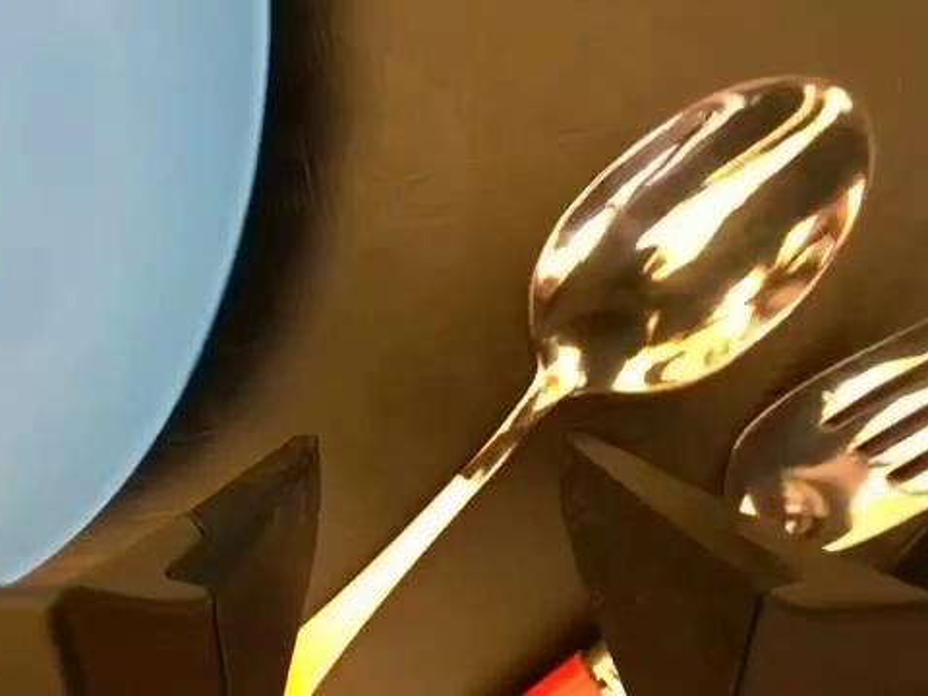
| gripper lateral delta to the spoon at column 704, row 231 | Right by 38 mm |
